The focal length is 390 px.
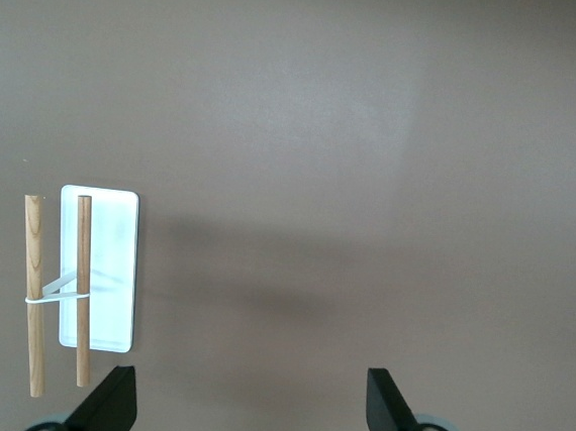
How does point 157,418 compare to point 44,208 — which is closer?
point 44,208

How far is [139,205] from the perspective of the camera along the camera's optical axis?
542 mm

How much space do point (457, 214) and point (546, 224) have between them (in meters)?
0.13

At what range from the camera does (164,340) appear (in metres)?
0.57

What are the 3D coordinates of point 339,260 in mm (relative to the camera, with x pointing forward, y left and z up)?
(557, -72, -65)

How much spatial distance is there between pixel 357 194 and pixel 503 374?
14.01 inches

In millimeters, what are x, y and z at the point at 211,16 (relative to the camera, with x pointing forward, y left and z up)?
(512, 99, 258)

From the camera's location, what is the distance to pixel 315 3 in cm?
51.2

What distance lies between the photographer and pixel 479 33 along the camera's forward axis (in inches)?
20.49

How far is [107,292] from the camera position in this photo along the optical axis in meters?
0.55

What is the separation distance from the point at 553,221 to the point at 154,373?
24.39 inches

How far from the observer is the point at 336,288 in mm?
562

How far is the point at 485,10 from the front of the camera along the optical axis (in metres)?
0.52

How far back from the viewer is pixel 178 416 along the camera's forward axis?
587 millimetres

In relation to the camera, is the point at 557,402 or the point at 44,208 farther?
the point at 557,402

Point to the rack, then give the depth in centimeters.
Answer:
[98,270], 54.7 centimeters

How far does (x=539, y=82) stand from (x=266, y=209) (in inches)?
15.77
